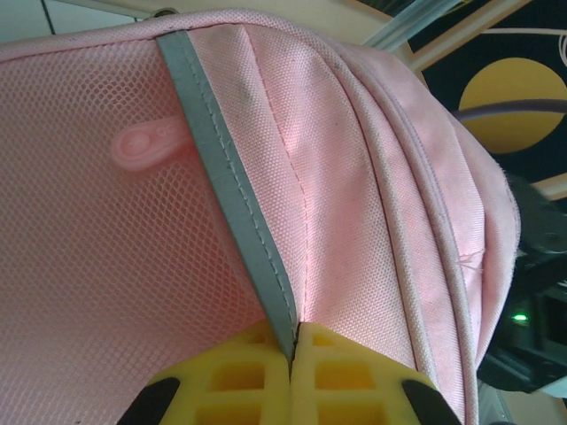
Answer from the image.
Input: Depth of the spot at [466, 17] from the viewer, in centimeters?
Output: Somewhere near 68.7 cm.
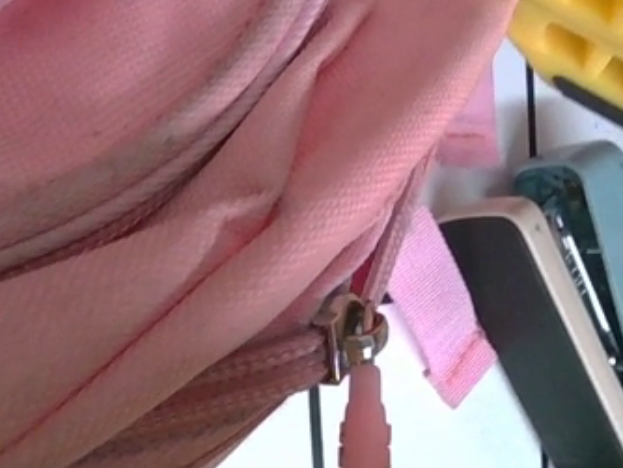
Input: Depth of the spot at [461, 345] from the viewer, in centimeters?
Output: Somewhere near 25.3 cm.
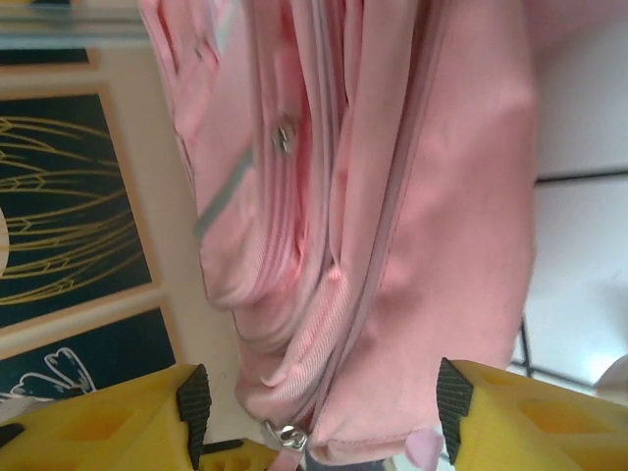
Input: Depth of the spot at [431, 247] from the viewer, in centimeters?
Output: Somewhere near 14.7 cm.
